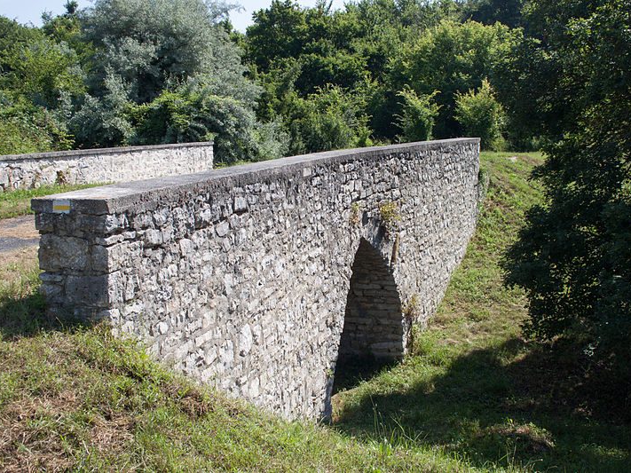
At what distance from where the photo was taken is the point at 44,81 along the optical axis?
64.2 ft

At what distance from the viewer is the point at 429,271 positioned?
34.9 ft

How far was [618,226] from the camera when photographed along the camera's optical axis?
662 centimetres

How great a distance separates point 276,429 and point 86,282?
1638mm

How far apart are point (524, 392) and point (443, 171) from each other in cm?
482

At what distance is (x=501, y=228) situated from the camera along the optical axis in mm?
14696

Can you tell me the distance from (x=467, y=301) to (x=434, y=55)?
763 inches

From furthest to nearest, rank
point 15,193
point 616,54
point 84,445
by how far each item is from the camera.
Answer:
point 15,193, point 616,54, point 84,445

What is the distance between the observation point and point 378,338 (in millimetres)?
9408

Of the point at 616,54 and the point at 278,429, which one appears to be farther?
the point at 616,54

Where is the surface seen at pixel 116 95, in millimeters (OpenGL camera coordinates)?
(-6794, 4829, -17873)

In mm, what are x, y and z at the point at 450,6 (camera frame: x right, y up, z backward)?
(11541, 19655, -43843)

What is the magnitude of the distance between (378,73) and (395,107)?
6027 mm

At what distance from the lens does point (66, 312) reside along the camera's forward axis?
11.1 feet

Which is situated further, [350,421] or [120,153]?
[120,153]

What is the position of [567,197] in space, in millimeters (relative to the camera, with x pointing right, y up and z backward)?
(3769, 584, -7618)

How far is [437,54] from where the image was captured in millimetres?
27279

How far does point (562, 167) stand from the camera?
9.03 meters

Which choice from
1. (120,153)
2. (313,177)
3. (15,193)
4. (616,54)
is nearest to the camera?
(313,177)

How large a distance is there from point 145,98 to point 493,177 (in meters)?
13.2

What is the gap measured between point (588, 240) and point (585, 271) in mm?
466

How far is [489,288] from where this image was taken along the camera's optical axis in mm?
11974
